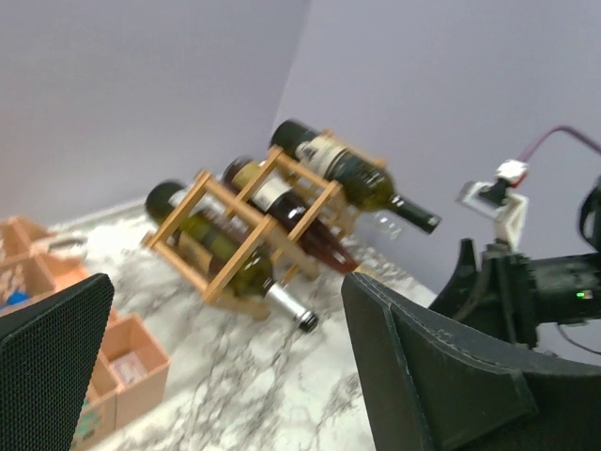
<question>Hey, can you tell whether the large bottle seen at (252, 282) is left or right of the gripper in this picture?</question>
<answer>right</answer>
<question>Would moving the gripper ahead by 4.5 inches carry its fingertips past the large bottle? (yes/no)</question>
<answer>No.</answer>
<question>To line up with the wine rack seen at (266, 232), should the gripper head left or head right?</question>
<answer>right</answer>
